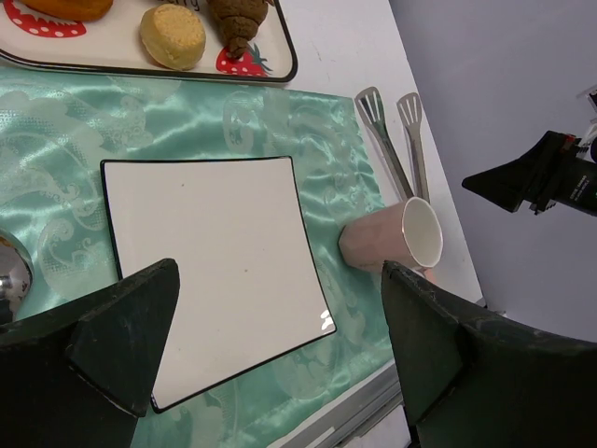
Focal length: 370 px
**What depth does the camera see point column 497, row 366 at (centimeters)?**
6.7 cm or so.

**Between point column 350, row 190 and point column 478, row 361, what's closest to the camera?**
Point column 478, row 361, by the look of it.

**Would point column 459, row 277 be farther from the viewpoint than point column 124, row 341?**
yes

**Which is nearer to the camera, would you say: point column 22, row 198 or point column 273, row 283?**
Point column 22, row 198, by the look of it.

